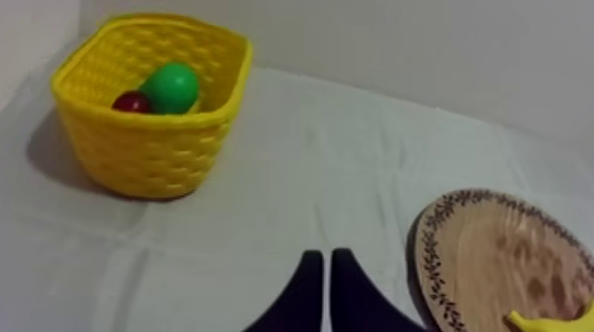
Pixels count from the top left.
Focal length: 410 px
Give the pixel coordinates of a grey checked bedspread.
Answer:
can't see any grey checked bedspread
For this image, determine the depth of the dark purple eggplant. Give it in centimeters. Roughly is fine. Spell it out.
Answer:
not in the image
